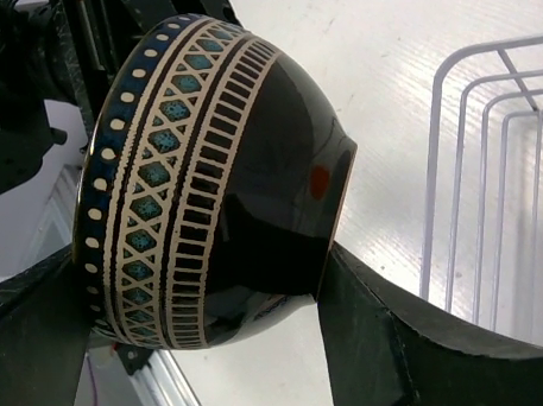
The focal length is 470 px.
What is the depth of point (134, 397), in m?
0.640
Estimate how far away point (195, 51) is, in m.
0.121
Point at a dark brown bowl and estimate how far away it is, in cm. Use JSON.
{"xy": [218, 165], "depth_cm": 11.2}
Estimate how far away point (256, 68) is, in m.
0.123
